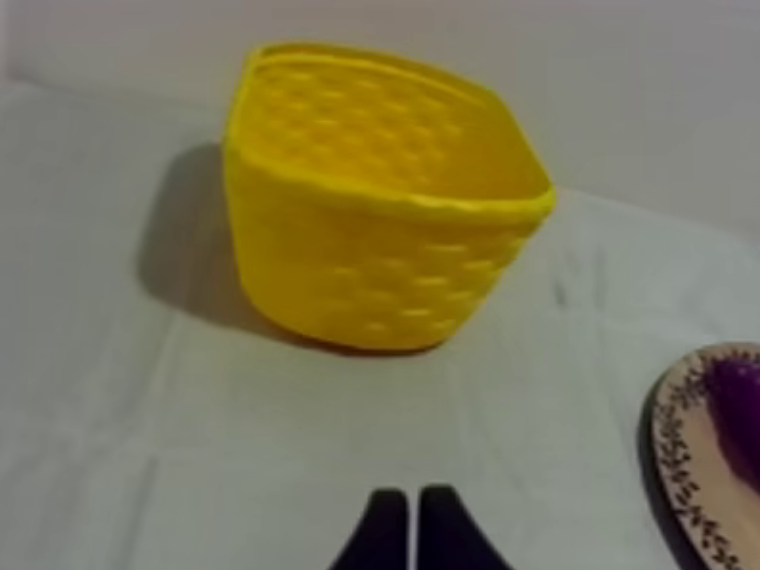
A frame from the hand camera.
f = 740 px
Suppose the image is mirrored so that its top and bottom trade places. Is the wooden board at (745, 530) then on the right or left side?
Right
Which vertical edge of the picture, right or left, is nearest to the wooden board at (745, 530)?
Right
